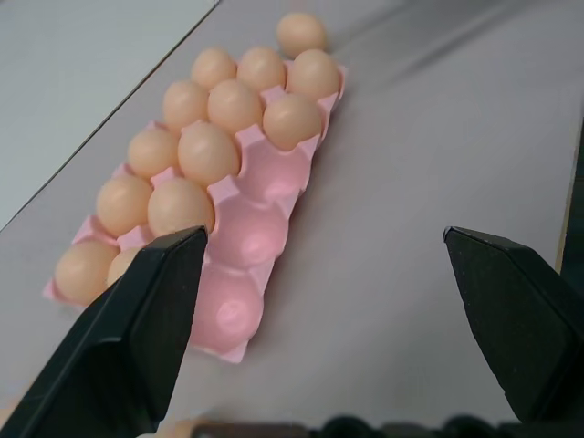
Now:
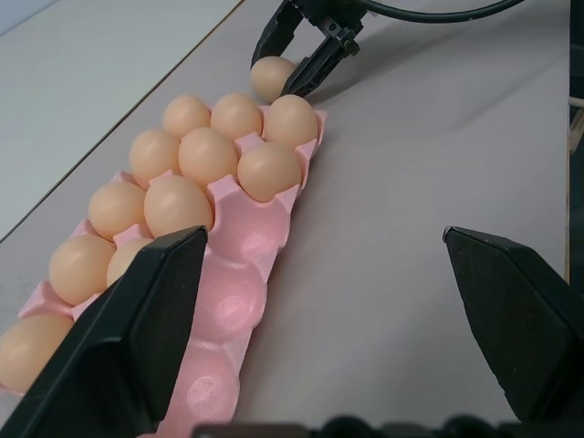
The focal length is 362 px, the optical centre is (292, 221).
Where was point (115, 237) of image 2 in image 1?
[152, 179]
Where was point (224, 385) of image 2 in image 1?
[248, 306]
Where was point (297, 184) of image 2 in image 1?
[317, 134]
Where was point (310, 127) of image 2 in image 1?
[332, 81]
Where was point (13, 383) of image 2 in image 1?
[72, 294]
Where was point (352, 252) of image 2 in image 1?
[366, 199]
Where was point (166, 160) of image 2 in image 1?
[196, 110]
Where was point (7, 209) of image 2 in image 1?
[50, 155]
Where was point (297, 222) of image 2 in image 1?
[318, 171]
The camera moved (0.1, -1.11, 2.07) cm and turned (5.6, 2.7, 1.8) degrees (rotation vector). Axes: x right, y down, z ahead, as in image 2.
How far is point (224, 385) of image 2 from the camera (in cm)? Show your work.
Same point in image 1: (248, 306)
Lens distortion: small
With the camera's turn undone = (248, 306) rotated by (-5.6, -2.7, -1.8) degrees = (232, 347)
Disparity in y = 347 - 385 = -38 px
Pixels from centre = 347 - 221 = 126 px
Depth = (focal length * move down - pixels from centre * move ahead) / disparity = (362 * (-1.11) - 126 * 2.07) / (-38) = (-401.82 - 260.82) / (-38) = -662.64 / (-38) = 17.4 cm
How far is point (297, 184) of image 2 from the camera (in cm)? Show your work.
Same point in image 1: (317, 134)
Lens distortion: small
With the camera's turn undone = (317, 134) rotated by (-5.6, -2.7, -1.8) degrees = (297, 170)
Disparity in y = 170 - 184 = -14 px
Pixels from centre = 170 - 221 = -51 px
Depth = (focal length * move down - pixels from centre * move ahead) / disparity = (362 * (-1.11) - (-51) * 2.07) / (-14) = (-401.82 - (-105.57)) / (-14) = -296.25 / (-14) = 21.2 cm
